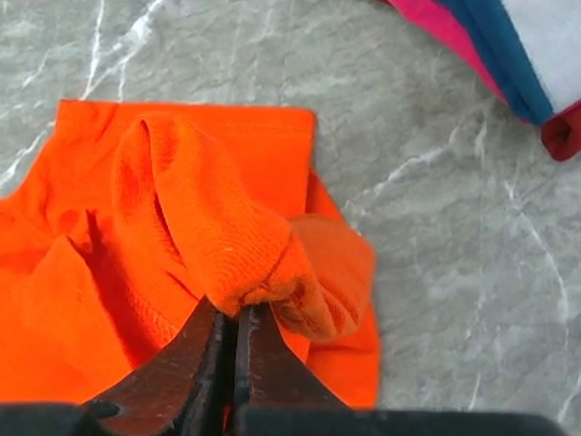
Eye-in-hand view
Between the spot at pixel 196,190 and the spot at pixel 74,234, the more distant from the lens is the spot at pixel 74,234.
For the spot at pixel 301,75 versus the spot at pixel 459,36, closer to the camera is the spot at pixel 459,36.
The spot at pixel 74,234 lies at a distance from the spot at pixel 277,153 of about 122 mm.
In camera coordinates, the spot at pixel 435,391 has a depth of 322 mm.
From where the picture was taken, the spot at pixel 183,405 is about 76 mm away.
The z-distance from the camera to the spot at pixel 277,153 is 330 mm.
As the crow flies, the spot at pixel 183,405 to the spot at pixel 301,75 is 297 mm.
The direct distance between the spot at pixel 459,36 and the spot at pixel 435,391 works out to 190 mm.
